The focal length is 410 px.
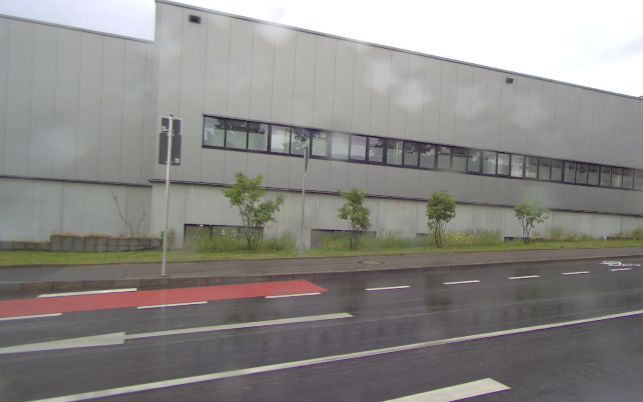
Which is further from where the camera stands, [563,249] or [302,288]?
[563,249]

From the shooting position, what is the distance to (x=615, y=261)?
1249 centimetres

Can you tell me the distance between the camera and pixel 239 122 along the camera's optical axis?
20730 mm

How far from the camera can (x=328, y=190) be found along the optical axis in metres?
20.6

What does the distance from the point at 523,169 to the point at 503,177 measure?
1.95 meters

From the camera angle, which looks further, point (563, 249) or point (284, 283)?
point (563, 249)

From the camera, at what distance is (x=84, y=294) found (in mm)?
7227

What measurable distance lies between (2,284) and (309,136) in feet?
47.5

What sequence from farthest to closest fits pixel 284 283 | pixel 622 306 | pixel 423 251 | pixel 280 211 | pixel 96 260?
pixel 280 211, pixel 423 251, pixel 96 260, pixel 284 283, pixel 622 306

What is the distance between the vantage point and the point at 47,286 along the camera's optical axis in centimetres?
793

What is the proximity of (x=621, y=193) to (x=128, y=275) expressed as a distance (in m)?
29.5

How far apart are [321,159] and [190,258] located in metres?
10.9

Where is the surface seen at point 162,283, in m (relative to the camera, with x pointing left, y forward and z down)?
(3.11, 8.31, 1.56)

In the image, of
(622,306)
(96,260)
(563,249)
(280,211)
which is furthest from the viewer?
(280,211)

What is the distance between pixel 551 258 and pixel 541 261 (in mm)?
656

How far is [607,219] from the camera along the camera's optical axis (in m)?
25.8

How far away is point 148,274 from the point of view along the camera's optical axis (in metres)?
8.42

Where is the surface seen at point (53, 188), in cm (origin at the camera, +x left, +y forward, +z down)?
(1349, 2175, -61)

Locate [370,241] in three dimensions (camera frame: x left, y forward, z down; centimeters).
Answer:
(-199, 1646, 156)

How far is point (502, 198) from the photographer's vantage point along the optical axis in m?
23.3

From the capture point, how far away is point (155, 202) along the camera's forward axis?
18402 millimetres

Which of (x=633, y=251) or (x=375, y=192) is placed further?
(x=375, y=192)

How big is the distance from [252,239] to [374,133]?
9678 millimetres
